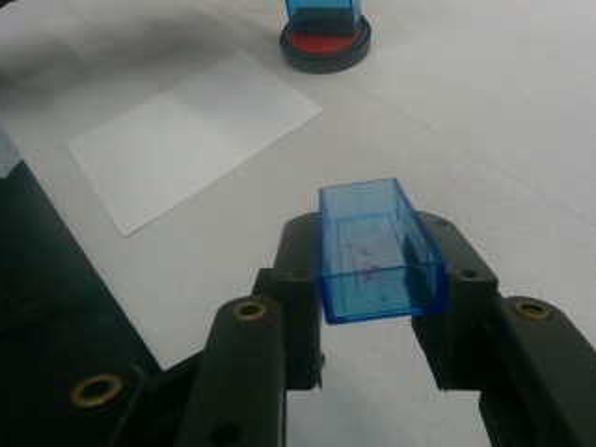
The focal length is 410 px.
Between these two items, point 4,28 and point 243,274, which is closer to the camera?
point 243,274

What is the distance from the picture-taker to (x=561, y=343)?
0.060 meters

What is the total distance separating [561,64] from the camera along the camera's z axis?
26.2cm

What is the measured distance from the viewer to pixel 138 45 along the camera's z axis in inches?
13.84

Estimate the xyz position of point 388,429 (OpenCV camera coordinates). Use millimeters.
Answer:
(37, 83, 161)

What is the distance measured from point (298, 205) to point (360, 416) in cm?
11.4

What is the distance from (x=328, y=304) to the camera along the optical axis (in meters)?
0.079

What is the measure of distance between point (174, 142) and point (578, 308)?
25.1 centimetres

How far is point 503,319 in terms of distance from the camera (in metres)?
0.067

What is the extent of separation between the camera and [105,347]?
207mm

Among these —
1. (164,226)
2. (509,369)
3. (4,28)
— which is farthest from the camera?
(4,28)

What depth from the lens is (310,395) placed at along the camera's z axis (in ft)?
0.569

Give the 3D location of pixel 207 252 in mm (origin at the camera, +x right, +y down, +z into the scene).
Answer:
(-48, 16, 223)

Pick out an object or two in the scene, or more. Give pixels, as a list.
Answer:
- clear blue cap (377, 250)

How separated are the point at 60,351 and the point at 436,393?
0.181 m

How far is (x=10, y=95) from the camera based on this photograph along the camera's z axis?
336 mm

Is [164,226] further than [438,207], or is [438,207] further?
[164,226]

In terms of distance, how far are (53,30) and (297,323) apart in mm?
427
